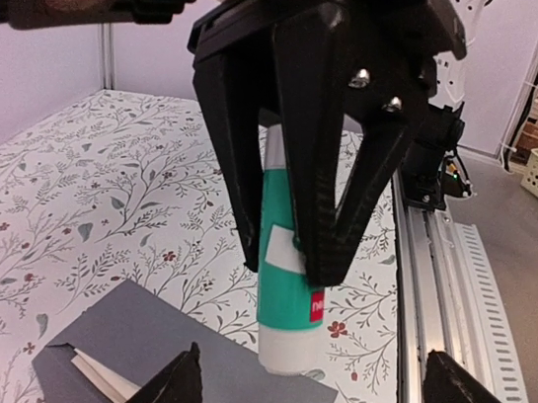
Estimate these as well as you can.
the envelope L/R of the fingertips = left
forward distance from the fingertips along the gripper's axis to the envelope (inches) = 4.2
